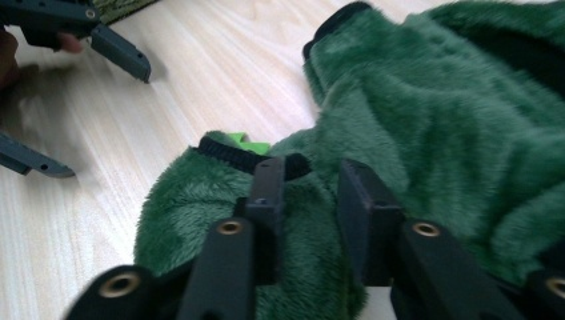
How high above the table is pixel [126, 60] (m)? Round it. Around 0.02 metres
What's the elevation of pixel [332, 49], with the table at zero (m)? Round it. Around 0.03 metres
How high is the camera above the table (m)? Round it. Around 0.15 metres
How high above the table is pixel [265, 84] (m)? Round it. Around 0.00 metres
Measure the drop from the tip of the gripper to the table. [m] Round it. Around 0.04 metres
